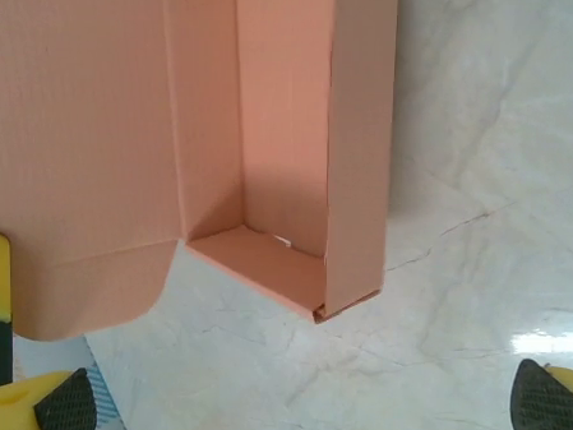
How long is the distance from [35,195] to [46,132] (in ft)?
0.10

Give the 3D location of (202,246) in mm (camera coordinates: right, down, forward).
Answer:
(-44, 16, 262)

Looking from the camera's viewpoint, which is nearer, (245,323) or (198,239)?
(198,239)

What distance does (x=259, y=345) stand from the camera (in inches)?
14.62

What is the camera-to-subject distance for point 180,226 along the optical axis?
261 mm

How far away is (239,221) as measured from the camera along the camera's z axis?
0.933 ft

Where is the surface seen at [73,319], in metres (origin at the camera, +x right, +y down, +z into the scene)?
(-0.105, 0.051, 0.248)

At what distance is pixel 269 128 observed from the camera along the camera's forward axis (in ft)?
0.82

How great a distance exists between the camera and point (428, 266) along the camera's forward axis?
23.7cm

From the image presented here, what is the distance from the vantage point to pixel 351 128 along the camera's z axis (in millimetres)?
181

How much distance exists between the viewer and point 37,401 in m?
0.08

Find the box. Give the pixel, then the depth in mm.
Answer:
[277, 89], 240 mm

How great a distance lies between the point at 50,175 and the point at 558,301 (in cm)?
22.1

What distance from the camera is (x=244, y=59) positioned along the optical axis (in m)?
0.25

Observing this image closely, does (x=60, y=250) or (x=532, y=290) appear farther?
(x=60, y=250)

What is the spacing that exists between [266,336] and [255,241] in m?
0.12

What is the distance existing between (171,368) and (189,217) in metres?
0.30

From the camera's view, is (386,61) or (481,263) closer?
(386,61)
